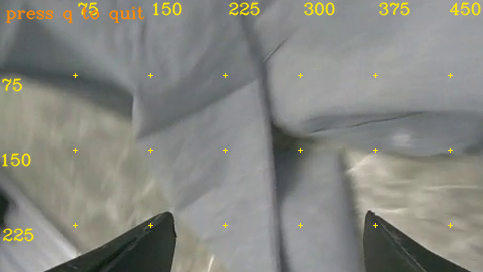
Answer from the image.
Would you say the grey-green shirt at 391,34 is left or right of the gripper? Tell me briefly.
Right, judging by the image.
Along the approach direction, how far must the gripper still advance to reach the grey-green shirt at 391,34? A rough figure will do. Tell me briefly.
Approximately 10cm.
